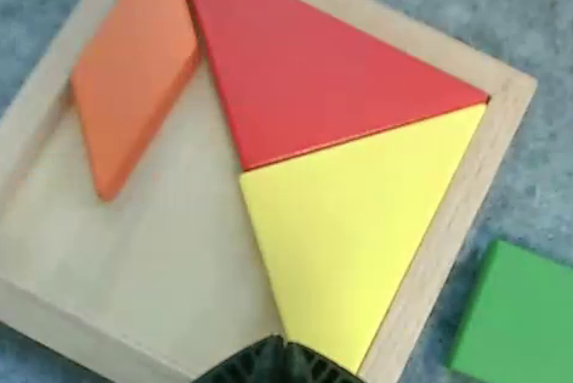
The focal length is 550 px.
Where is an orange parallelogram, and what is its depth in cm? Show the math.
Pixel: (131, 74)
Edge pixels: (85, 45), (174, 102)
Apparent span = sqrt((174 - 85)^2 + (102 - 45)^2) = 106 px
Real span ≈ 2.7 cm
Depth = focal length * real span / apparent span = 550 * 2.7 / 106 = 14.0 cm
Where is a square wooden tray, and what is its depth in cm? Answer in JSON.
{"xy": [499, 141], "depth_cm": 14.6}
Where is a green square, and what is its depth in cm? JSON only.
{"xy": [538, 324], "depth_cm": 13.8}
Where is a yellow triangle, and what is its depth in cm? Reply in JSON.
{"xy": [356, 226], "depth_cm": 14.0}
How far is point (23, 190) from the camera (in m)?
0.15
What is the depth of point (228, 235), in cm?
14.6
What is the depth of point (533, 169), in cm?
15.5
